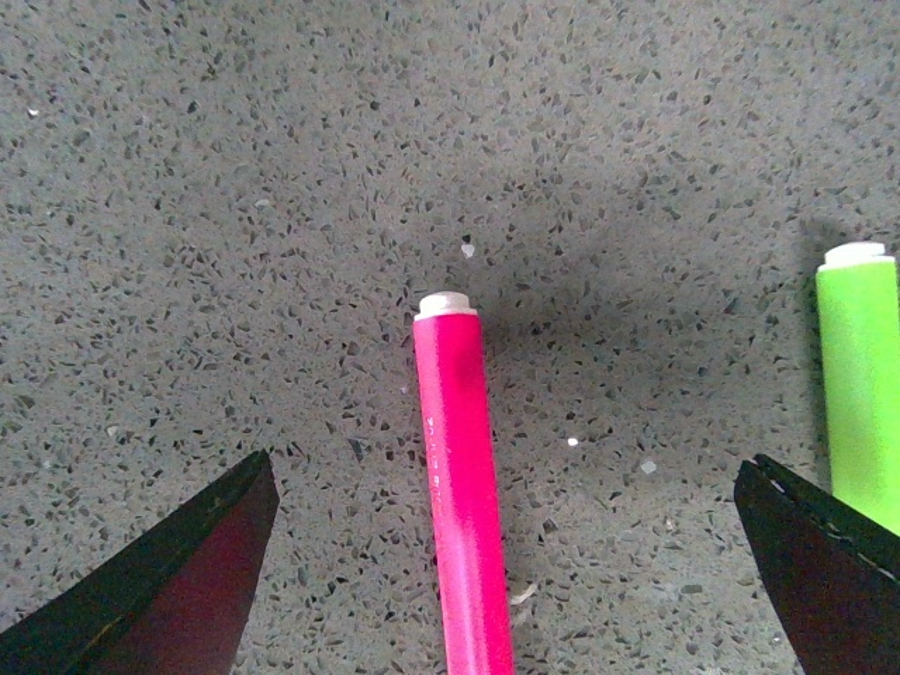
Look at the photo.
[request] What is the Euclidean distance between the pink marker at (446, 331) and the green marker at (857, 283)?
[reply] Roughly 9.3 centimeters.
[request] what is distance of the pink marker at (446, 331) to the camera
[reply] Its depth is about 12.4 centimeters.
